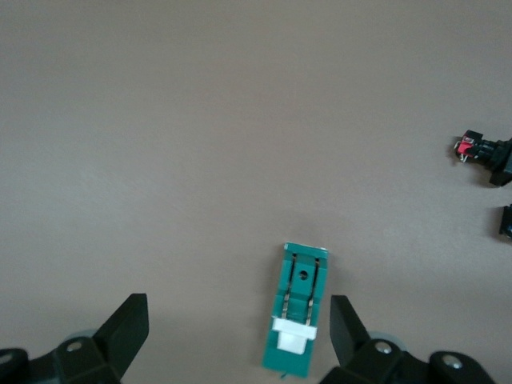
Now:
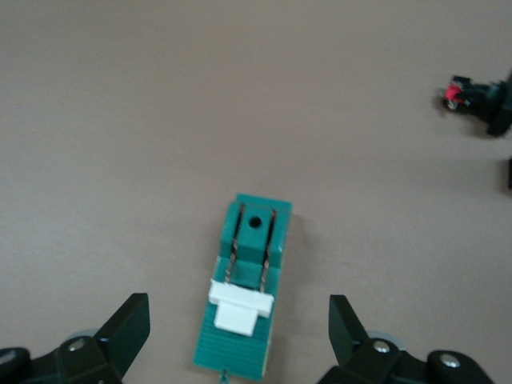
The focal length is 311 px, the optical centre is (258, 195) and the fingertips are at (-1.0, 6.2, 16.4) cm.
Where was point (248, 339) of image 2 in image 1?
[299, 355]
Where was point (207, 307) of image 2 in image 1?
[270, 332]
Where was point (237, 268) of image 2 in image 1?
[290, 304]
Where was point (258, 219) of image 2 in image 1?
[305, 272]
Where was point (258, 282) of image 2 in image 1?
[305, 313]
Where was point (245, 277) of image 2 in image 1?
[295, 310]
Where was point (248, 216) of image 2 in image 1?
[298, 270]
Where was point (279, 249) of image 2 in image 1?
[321, 295]
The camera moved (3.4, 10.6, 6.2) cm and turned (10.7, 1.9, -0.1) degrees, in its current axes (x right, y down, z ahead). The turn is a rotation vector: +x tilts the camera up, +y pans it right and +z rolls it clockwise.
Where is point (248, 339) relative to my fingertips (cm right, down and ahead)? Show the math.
Match in image 1: (299, 355)
Lens distortion: small
Without the rotation = (299, 355) rotated by (-10.7, -1.9, 0.1) degrees = (293, 436)
Parallax in y = 436 - 339 = 97 px
Pixels from centre = 436 - 195 = 241 px
Depth = (focal length · move down - pixels from centre · move ahead) / parallax = (311 · 10.6 - 241 · 6.2) / 97 = (3296.6 - 1494.2) / 97 = 1802.4 / 97 = 18.6 cm
Right of the camera = (x - centre x) · depth / focal length = (248 - 258) · 18.6 / 311 = -0.6 cm
Down from the camera = (y - centre y) · depth / focal length = (339 - 195) · 18.6 / 311 = 8.6 cm
From the fingertips = (right, down, depth) - fingertips = (-0.6, 8.6, 18.6) - (-1.0, 6.2, 16.4) = (0.4, 2.4, 2.2) cm
Would closing now pinch that exact spot? no
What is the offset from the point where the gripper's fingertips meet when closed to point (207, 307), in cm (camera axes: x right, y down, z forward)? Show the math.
Match in image 1: (270, 332)
Lens distortion: small
Without the rotation = (270, 332) rotated by (-10.7, -1.9, 0.1) degrees = (260, 408)
Parallax in y = 408 - 307 = 101 px
Pixels from centre = 408 - 195 = 213 px
Depth = (focal length · move down - pixels from centre · move ahead) / parallax = (311 · 10.6 - 213 · 6.2) / 101 = (3296.6 - 1320.6) / 101 = 1976 / 101 = 19.6 cm
Right of the camera = (x - centre x) · depth / focal length = (207 - 258) · 19.6 / 311 = -3.2 cm
Down from the camera = (y - centre y) · depth / focal length = (307 - 195) · 19.6 / 311 = 7.1 cm
From the fingertips = (right, down, depth) - fingertips = (-3.2, 7.1, 19.6) - (-1.0, 6.2, 16.4) = (-2.2, 0.9, 3.2) cm
Would closing now pinch that exact spot? no
